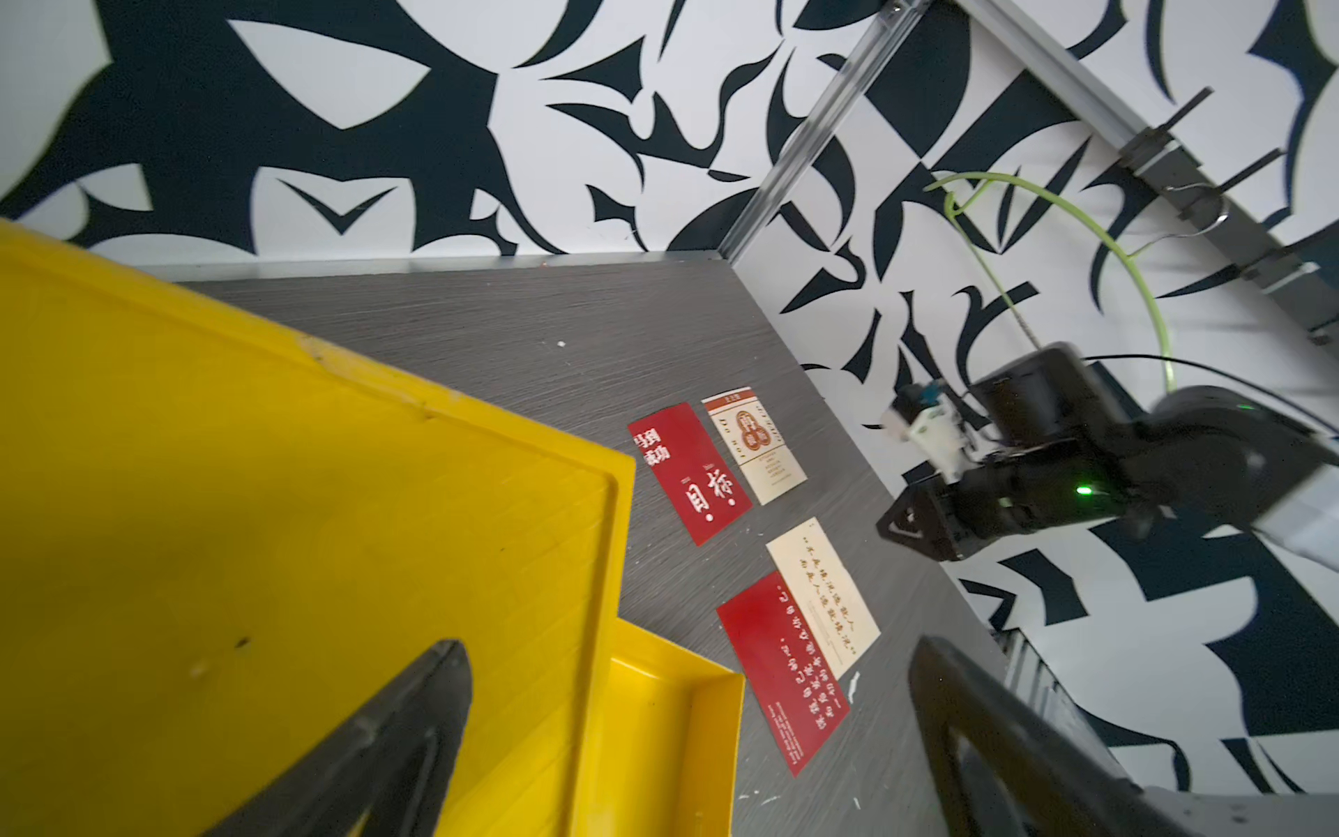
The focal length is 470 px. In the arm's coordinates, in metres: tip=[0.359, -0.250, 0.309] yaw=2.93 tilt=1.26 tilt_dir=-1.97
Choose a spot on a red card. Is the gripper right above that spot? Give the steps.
Red card: pixel (797, 690)
Where the gripper would land: (570, 725)
Offset right in the picture ≈ 0.297 m
Offset up in the picture ≈ 0.084 m
Picture right, in the arm's axes = (cos(yaw), sin(yaw)) = (cos(2.93), sin(2.93)) = (-0.978, 0.210)
Picture up, in the arm's axes = (-sin(yaw), cos(yaw)) = (-0.210, -0.978)
Move = offset right * picture right + offset up * picture up = 0.297 * (-0.978, 0.210) + 0.084 * (-0.210, -0.978) = (-0.308, -0.020) m
Goal = tip + move = (0.359, -0.250) + (-0.308, -0.020) = (0.051, -0.270) m
Length of the move = sqrt((-0.308)^2 + (-0.020)^2) = 0.309 m
Lined up (within 0.02 m)? 0.309 >= 0.02, so no
